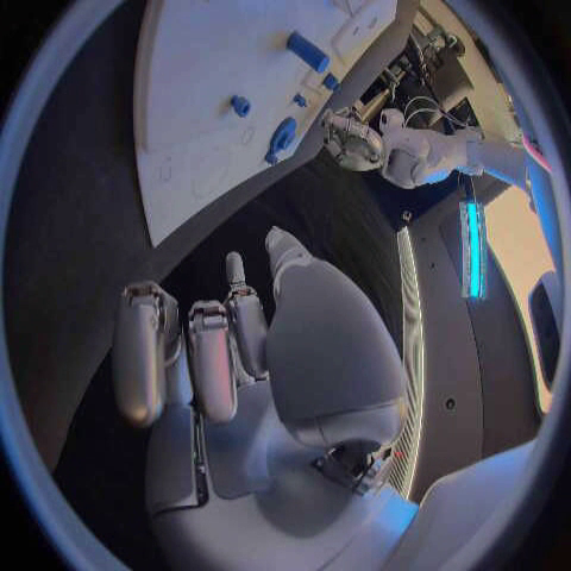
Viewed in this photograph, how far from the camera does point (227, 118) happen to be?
0.394 feet

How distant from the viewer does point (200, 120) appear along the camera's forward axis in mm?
96

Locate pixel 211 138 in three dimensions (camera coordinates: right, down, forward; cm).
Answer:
(-7.0, -11.6, 12.4)

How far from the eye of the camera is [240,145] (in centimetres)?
17.6

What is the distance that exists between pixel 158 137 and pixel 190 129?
0.100 feet

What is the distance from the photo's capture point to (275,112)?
6.78 inches

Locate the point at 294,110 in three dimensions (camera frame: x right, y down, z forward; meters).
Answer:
(0.020, -0.230, 0.203)

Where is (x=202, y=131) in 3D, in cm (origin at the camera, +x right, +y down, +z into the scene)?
(-7.2, -11.0, 10.8)

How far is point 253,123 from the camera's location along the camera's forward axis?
0.158 m

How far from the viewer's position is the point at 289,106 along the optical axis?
185mm

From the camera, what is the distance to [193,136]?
10.3 cm

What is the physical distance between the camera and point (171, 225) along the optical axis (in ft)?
0.536

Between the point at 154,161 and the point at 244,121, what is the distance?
109mm

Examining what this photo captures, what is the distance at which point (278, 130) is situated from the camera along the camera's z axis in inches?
8.46
